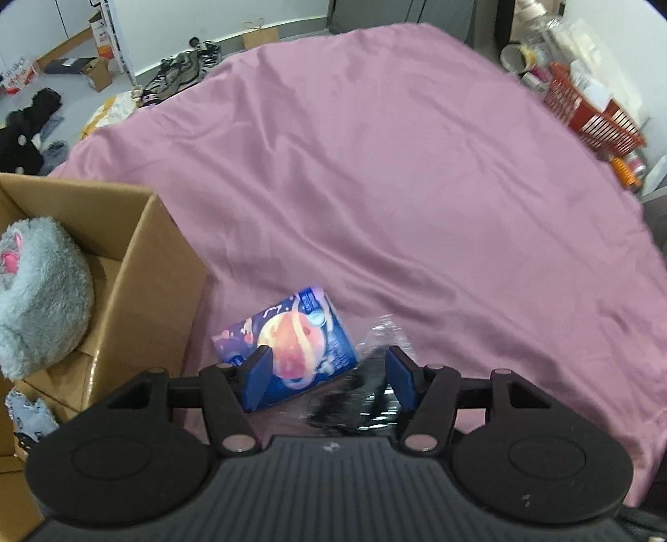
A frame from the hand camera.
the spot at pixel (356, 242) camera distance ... 7.6 inches
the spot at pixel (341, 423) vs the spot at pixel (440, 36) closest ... the spot at pixel (341, 423)
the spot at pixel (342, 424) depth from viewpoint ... 5.6 inches
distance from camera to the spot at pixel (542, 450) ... 1.9 inches
